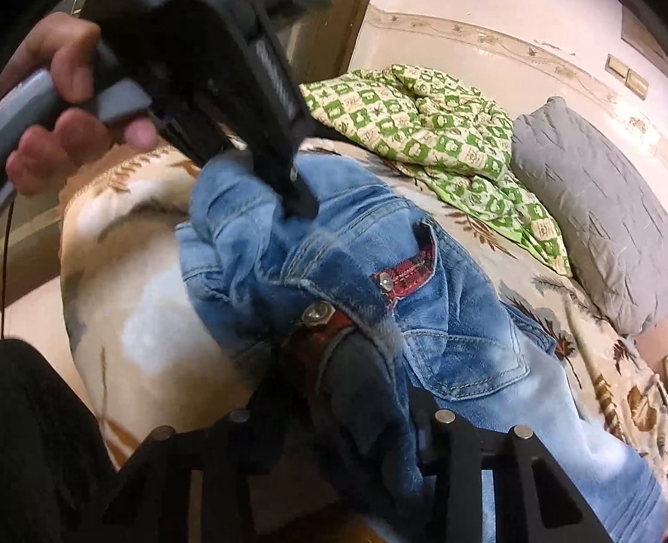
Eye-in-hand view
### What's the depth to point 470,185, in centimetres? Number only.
42.4

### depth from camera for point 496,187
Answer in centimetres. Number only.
44.0

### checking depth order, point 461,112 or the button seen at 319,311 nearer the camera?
button seen at 319,311

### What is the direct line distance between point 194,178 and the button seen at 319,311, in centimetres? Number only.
26.1

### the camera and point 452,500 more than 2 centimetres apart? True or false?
true

